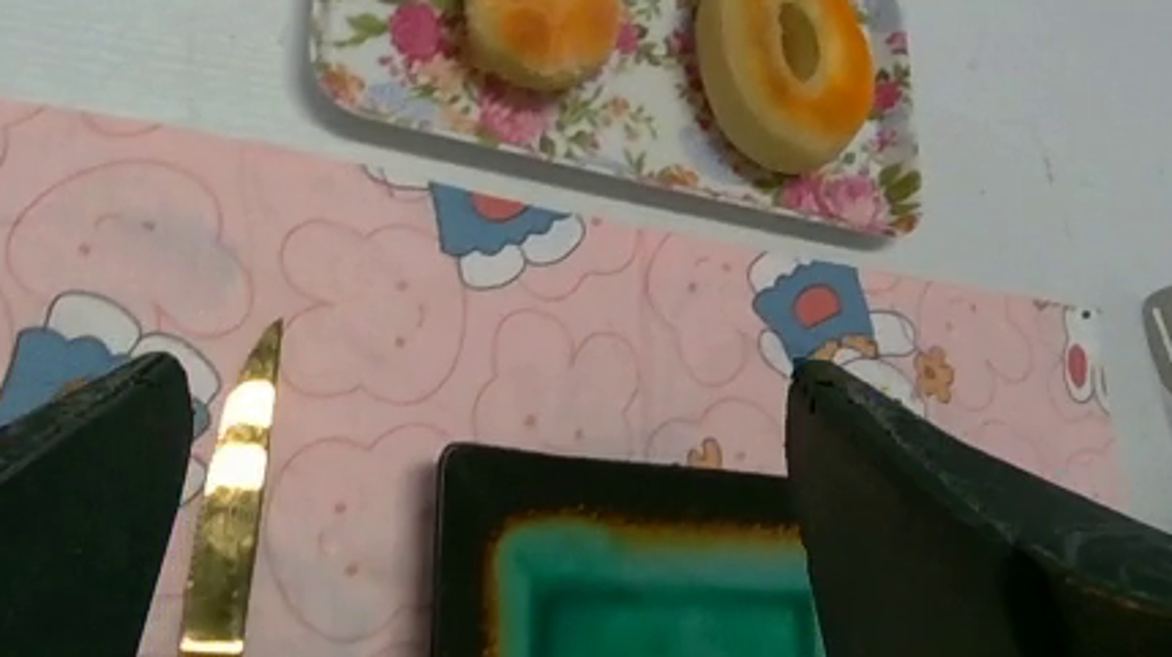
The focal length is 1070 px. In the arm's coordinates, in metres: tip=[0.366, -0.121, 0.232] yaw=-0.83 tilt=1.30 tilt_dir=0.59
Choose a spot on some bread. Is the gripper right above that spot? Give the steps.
Bread: at (789, 66)
Where the gripper would land: (170, 543)
Offset right in the image ≈ 0.228 m
Offset up in the image ≈ 0.214 m
Image right, in the arm's axes = (cos(yaw), sin(yaw)) = (cos(-0.83), sin(-0.83)) = (0.675, -0.738)
Image up, in the arm's axes = (-sin(yaw), cos(yaw)) = (0.738, 0.675)
Move = offset right * image right + offset up * image up = 0.228 * (0.675, -0.738) + 0.214 * (0.738, 0.675) = (0.312, -0.024) m
New position = tip + move = (0.366, -0.121) + (0.312, -0.024) = (0.678, -0.145) m
Distance to move = sqrt(0.312^2 + (-0.024)^2) = 0.313 m
Lined up (within 0.02 m)? 0.313 >= 0.02, so no
